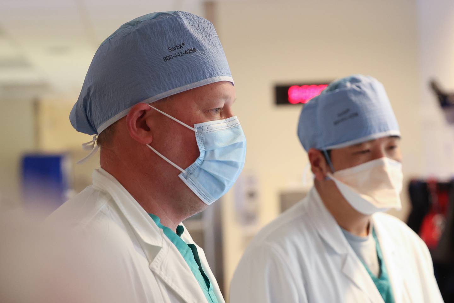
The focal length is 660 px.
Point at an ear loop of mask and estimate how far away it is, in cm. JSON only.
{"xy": [159, 153], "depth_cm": 93.4}
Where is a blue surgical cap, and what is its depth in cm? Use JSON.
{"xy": [148, 67], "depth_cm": 94.6}
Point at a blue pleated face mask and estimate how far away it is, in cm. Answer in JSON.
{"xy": [213, 157], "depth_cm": 97.4}
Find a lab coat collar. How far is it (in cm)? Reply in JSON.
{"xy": [131, 213], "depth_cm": 90.8}
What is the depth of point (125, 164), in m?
0.94
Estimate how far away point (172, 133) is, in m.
0.94
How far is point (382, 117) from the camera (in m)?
1.34
